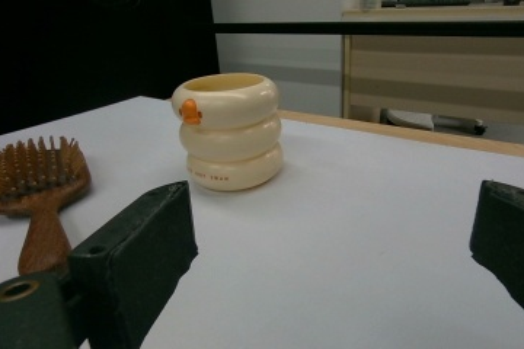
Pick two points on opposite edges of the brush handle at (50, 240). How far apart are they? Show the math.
Physical span ≈ 2.9 cm
Edges: (25, 240), (67, 240)
Span in pixels = 67 − 25 = 42 px
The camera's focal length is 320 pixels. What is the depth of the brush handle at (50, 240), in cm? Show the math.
Depth = focal length × physical span ÷ span in pixels = 320 × 2.9 ÷ 42 = 22.1 cm
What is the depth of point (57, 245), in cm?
22.1
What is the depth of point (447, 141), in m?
0.459
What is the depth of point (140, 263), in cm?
6.7
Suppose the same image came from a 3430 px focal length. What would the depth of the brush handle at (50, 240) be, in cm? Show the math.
Depth = focal length × physical span ÷ span in pixels = 3430 × 2.9 ÷ 42 = 236.8 cm
